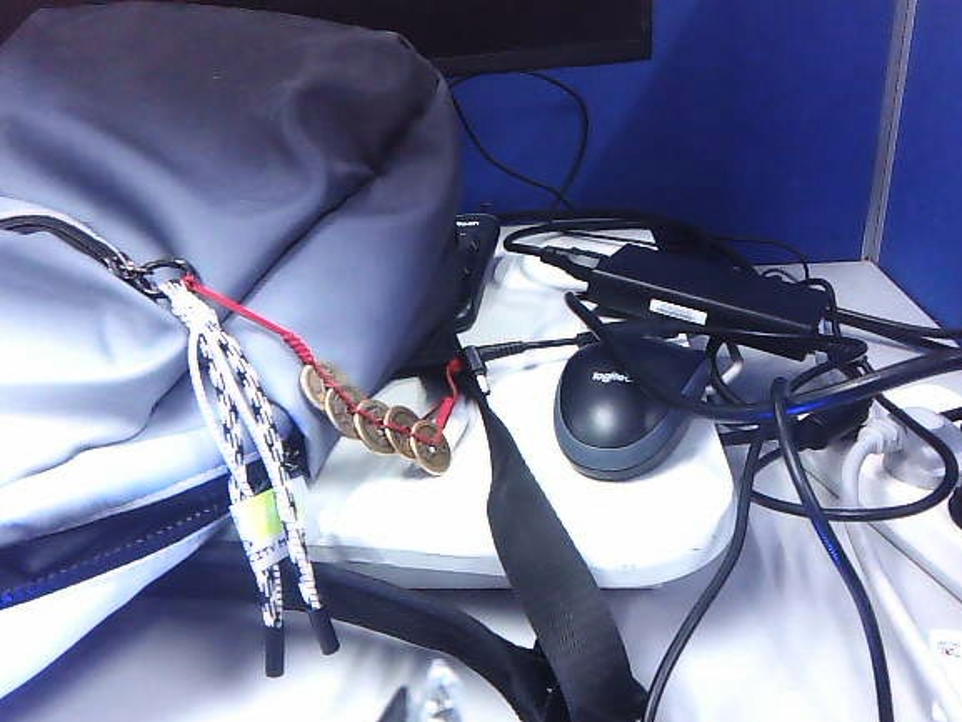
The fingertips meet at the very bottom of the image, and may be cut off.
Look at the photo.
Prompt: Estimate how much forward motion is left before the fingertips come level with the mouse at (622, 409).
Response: The axial distance from the jaws to the mouse at (622, 409) is 204 millimeters.

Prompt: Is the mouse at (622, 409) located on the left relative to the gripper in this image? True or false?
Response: false

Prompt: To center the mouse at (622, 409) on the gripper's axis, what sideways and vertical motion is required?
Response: In gripper coordinates, pointing the fingers straight at the mouse at (622, 409) calls for a shift of 60 millimeters to the right and 86 millimeters down.

